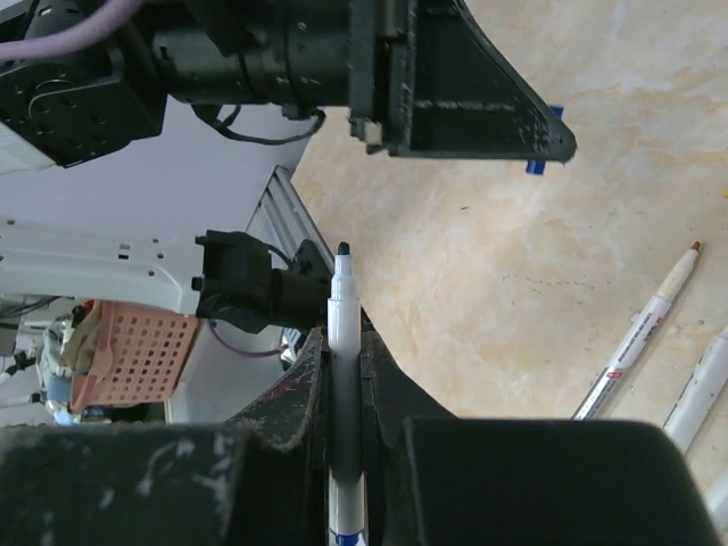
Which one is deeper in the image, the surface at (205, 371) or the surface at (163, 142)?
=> surface at (205, 371)
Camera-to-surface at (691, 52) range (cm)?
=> 25.3
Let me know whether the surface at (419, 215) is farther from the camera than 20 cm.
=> Yes
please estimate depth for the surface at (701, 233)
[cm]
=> 23.1
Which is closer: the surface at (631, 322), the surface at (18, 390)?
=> surface at (631, 322)
